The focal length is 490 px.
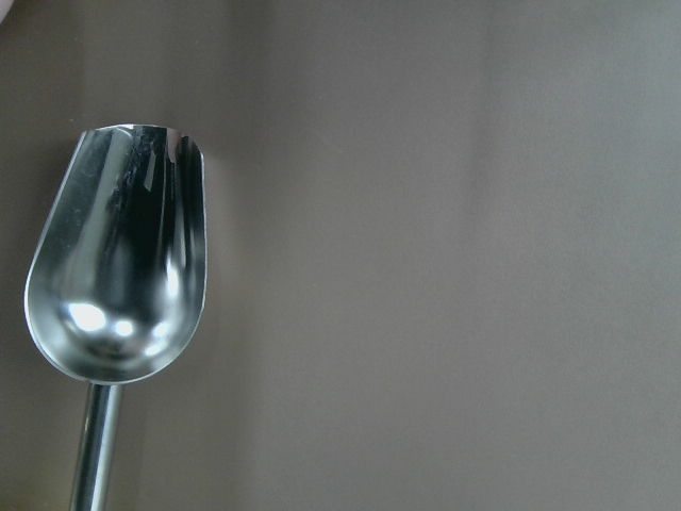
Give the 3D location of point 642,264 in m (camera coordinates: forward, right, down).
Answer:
(0.315, 0.192, 0.007)

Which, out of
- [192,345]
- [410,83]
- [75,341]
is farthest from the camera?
[192,345]

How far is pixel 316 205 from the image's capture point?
30.8 centimetres

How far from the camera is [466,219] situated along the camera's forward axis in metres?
0.310

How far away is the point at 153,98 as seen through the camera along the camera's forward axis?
0.298 meters

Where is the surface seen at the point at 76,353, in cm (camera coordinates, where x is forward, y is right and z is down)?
(27.4, -14.8, 5.6)

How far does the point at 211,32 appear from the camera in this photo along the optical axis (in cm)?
29.3

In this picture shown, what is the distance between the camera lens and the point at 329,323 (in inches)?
12.52

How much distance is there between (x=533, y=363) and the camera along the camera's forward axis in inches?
12.71

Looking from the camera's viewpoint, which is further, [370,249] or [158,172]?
[370,249]

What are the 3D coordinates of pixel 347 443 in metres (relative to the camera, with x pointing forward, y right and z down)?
(0.329, 0.004, 0.127)

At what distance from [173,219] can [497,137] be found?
20.1 centimetres

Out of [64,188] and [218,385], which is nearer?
[64,188]

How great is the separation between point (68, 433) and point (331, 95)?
0.280 m

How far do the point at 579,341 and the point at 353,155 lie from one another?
0.622 feet

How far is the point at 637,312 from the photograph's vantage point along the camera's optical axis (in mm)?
319

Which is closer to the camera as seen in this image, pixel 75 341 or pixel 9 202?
pixel 75 341

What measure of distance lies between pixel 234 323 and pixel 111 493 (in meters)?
0.147

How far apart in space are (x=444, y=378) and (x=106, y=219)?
0.229 m

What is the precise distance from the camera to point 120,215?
28.0cm

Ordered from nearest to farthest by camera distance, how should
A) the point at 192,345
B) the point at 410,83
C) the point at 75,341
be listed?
the point at 75,341 < the point at 410,83 < the point at 192,345

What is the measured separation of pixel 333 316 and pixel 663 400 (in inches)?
8.96

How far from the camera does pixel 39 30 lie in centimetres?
29.2
